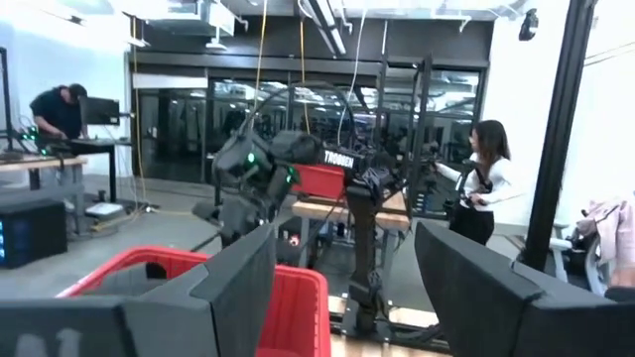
Input: dist the surface at (177, 162) to the surface at (265, 263) in m? Digits only.
Output: 6.01
Input: depth of the surface at (311, 203)
Give it in m. Digits only.
Output: 2.31
Input: How far into the scene is the surface at (311, 308), counting from the camera in m? Digits only.
Output: 0.70
Input: Need to know the nearer one: the surface at (177, 162) or the surface at (399, 218).
Output: surface at (399, 218)
Input: Compared with the surface at (277, 72), is the surface at (265, 263) closer to the camera? (Y/N)
Output: Y
Input: Say whether the surface at (511, 25) is located less than 6 m from the camera that shot this. (Y/N)
Output: Y
Input: What is the true 3D distance from the surface at (311, 203) to the surface at (399, 218) in m? Digits only.
Output: 0.62
